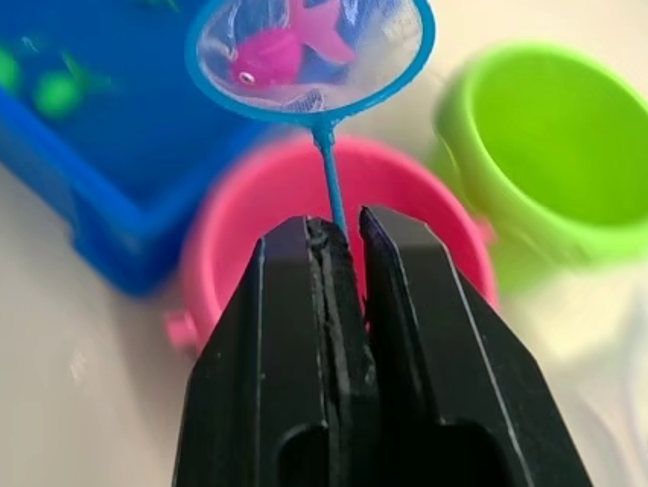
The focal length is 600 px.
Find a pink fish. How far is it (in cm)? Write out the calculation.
Pixel: (266, 61)
Endpoints: (234, 54), (338, 15)
Apparent size = sqrt((338 - 234)^2 + (54 - 15)^2) = 111 px
Real size: about 3.4 cm
Distance = focal length * real size / apparent size = 600 * 3.4 / 111 = 18.4 cm
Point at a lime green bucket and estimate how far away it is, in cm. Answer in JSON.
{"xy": [557, 107], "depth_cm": 30.8}
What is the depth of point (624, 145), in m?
0.295
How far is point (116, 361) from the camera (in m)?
0.261
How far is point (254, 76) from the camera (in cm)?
17.9
